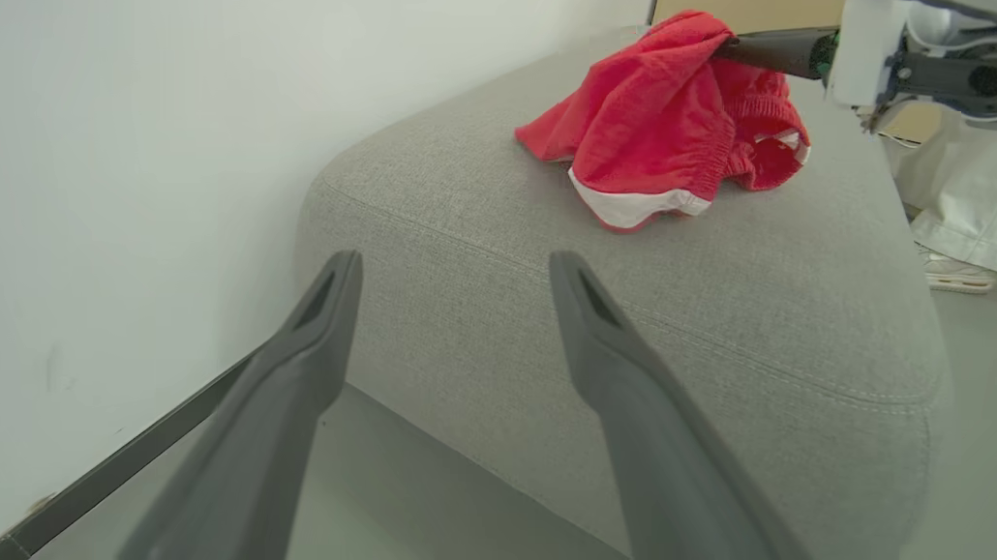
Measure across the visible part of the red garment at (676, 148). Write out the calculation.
True size ≈ 12.6 cm
Opposite edges: (617, 53), (710, 202)
Size in the image = √((710 - 617)² + (202 - 53)²) = 176 px
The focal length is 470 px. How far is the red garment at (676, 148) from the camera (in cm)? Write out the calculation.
Distance = focal length × true size / size in the image = 470 × 12.6 / 176 = 33.6 cm
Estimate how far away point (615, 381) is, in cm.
8.2
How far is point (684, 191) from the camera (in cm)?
33.1
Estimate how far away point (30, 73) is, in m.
0.34
